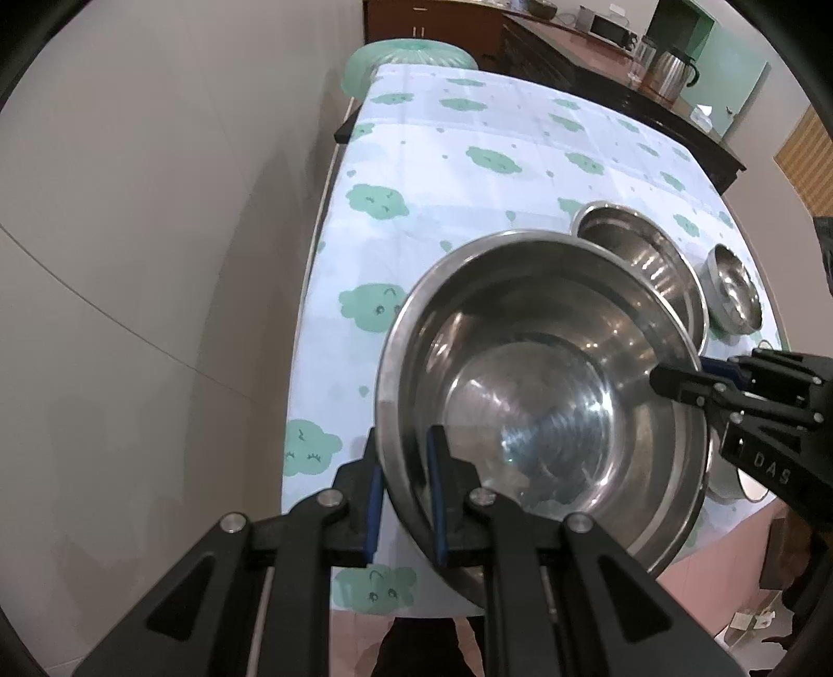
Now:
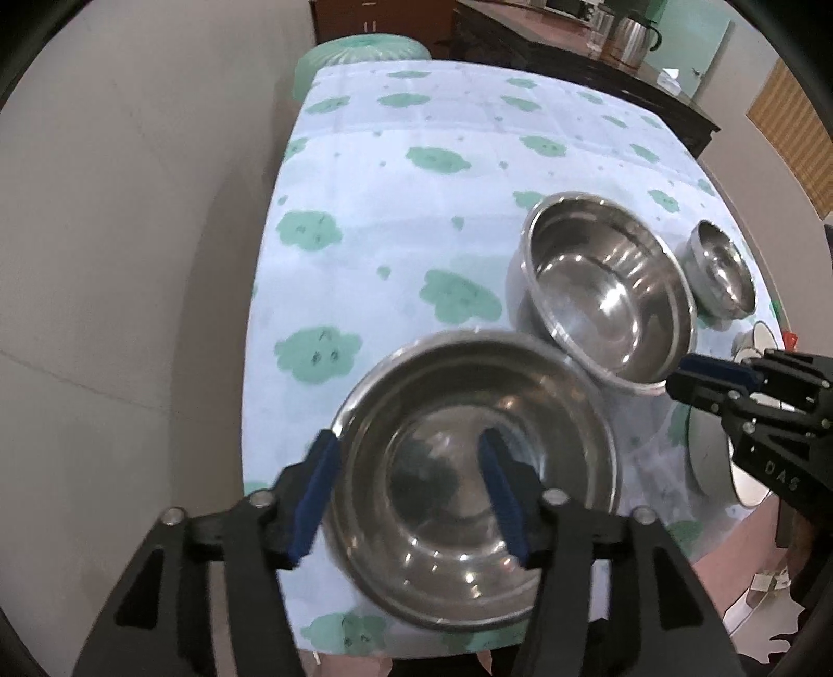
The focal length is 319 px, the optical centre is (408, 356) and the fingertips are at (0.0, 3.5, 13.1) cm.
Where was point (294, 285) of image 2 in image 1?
[361, 245]
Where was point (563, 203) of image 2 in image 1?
[604, 209]
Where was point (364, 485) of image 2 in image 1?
[422, 416]
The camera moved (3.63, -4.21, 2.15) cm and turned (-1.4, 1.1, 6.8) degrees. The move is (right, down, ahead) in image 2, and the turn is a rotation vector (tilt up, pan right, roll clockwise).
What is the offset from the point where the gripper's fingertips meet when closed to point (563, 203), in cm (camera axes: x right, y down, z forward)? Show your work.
Same point in image 1: (604, 209)
Lens distortion: too large to triangulate
Depth by eye ≈ 22.0 cm
Right of the camera ≈ 12.8 cm
Down from the camera ≈ -12.7 cm
From the fingertips = (right, down, depth) - fingertips = (12.8, -12.7, 22.0) - (0.0, 3.5, 13.1) = (12.8, -16.2, 8.9) cm
Would closing now pinch that exact spot? no
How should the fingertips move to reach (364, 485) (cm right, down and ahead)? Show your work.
Same point in image 1: (422, 416)
Lens distortion: too large to triangulate
Depth by eye ≈ 17.7 cm
Right of the camera ≈ -2.6 cm
Down from the camera ≈ 7.6 cm
From the fingertips = (right, down, depth) - fingertips = (-2.6, 7.6, 17.7) - (0.0, 3.5, 13.1) = (-2.6, 4.1, 4.6) cm
Would closing now pinch that exact spot? no
